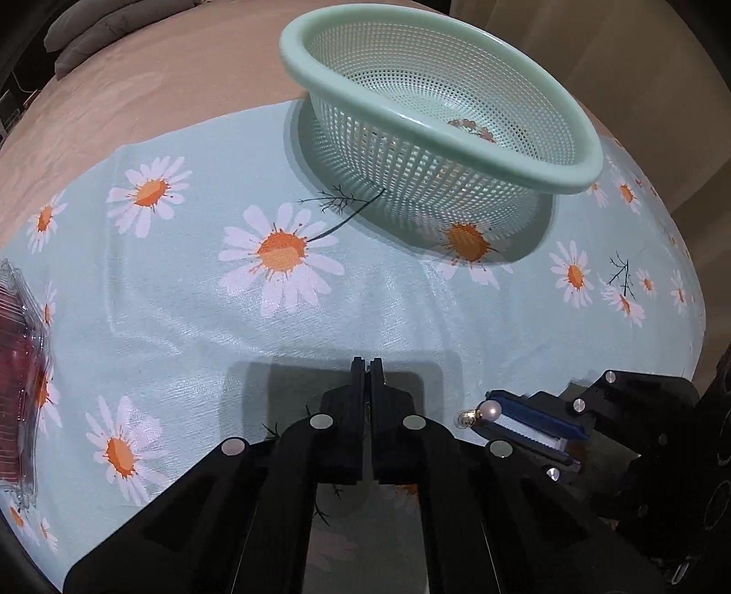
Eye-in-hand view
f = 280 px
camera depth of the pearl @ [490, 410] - 118 millimetres
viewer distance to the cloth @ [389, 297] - 135 millimetres
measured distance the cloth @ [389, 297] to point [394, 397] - 54 millimetres
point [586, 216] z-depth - 189 millimetres
